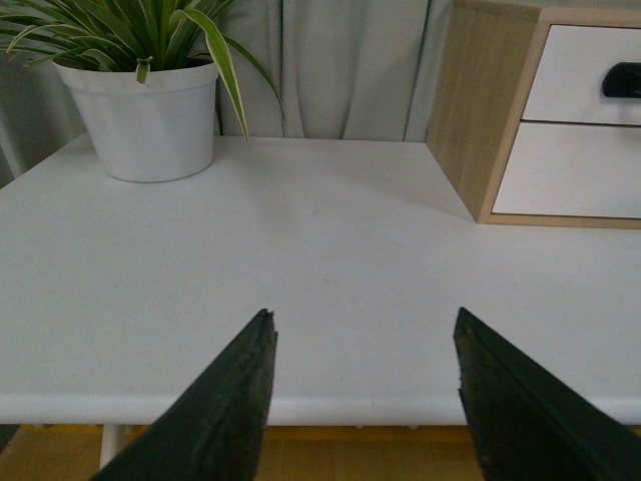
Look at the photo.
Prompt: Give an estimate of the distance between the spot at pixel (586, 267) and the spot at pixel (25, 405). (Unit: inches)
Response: 18.3 inches

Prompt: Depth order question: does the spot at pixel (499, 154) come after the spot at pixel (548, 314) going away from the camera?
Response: yep

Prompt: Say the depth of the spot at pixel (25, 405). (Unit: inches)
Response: 9.6 inches

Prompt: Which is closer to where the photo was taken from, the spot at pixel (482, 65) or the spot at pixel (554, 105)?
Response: the spot at pixel (554, 105)

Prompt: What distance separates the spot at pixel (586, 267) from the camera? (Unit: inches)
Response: 15.0 inches

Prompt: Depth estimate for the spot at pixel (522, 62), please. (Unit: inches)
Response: 13.8 inches

